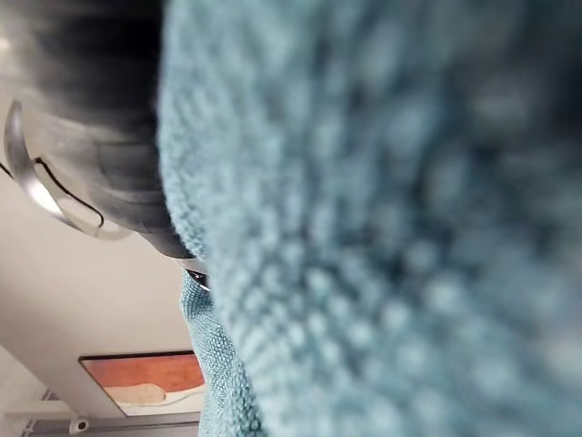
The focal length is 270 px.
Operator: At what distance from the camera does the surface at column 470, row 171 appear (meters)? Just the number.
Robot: 0.034
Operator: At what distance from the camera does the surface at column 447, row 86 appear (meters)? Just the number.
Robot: 0.032
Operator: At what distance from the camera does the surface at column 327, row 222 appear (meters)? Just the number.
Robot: 0.041
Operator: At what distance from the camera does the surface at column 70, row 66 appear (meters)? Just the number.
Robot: 0.038
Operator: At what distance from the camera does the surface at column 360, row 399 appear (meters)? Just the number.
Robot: 0.041
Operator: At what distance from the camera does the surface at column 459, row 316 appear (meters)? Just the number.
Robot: 0.034
